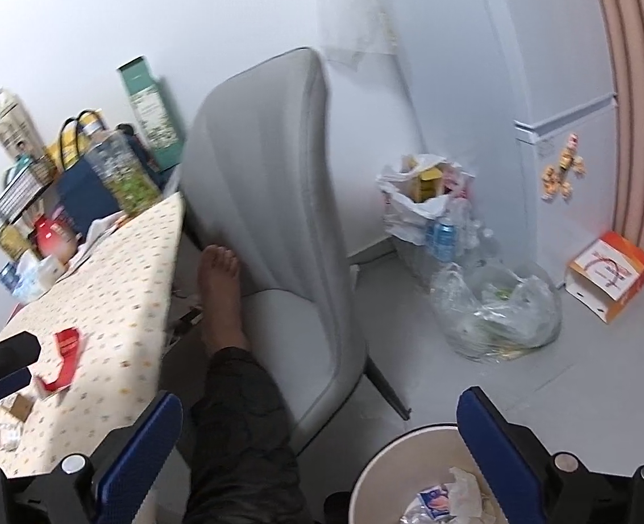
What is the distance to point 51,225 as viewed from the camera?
683 millimetres

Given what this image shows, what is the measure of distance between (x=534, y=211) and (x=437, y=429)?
2.070 ft

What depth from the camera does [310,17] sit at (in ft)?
2.910

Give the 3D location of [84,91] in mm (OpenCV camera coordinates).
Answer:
(-730, -549, 806)

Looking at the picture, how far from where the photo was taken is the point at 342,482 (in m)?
0.783

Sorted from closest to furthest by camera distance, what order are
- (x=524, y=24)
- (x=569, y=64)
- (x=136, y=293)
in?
1. (x=136, y=293)
2. (x=524, y=24)
3. (x=569, y=64)

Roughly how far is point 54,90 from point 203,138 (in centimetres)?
66.7

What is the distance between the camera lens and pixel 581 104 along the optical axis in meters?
0.634

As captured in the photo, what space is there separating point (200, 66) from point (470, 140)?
81.2 centimetres

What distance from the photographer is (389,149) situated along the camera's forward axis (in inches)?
46.43

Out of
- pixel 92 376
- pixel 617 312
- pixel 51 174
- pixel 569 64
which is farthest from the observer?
pixel 51 174

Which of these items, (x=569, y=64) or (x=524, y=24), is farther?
(x=569, y=64)

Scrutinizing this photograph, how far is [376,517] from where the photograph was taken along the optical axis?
0.432m

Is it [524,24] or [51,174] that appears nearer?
[524,24]

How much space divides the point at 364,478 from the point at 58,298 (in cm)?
61.8

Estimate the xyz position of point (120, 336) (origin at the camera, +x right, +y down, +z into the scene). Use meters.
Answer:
(-0.210, 0.074, 0.314)

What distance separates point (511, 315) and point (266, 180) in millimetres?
651

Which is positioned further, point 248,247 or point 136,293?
point 248,247

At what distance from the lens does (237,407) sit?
0.452 metres

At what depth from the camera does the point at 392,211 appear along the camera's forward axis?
3.559 ft

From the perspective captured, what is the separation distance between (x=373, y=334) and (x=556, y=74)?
95.4cm

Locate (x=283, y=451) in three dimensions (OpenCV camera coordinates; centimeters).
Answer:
(-5.1, 24.7, 40.9)

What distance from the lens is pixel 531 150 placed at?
2.207 ft
